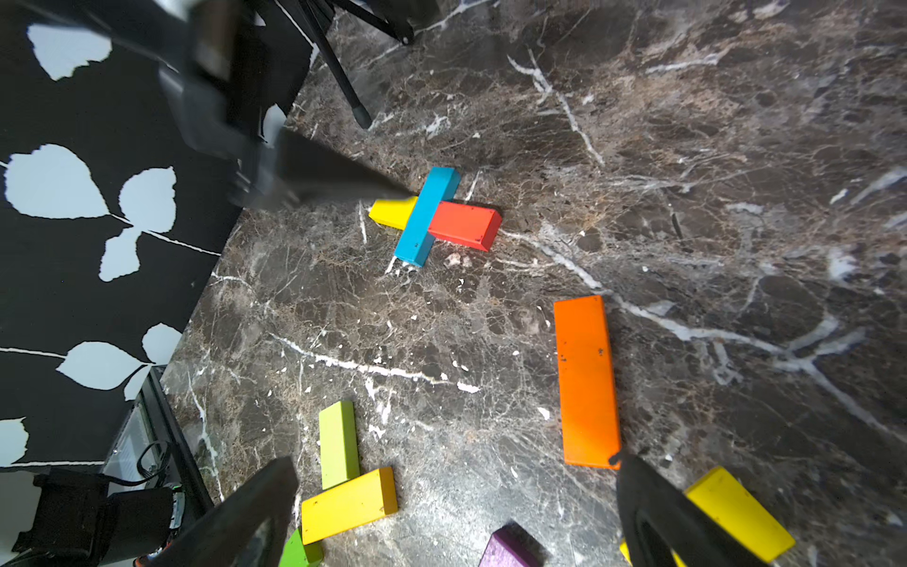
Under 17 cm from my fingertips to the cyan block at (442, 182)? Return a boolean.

false

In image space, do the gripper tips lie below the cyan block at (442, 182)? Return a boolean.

True.

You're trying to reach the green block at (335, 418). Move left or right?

left

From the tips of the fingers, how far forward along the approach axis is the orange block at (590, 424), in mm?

About 65 mm along the axis.

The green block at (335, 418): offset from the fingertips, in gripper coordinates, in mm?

Move 101 mm left, 129 mm down and 139 mm forward.

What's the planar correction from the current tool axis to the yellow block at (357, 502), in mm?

Go 71 mm left and 152 mm down.

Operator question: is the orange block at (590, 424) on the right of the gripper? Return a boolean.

true

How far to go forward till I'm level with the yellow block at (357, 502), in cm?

It's 8.5 cm.

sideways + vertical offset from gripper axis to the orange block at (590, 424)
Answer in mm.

Shift 77 mm right and 52 mm down.

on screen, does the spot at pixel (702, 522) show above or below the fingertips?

The spot at pixel (702, 522) appears below the fingertips in the picture.

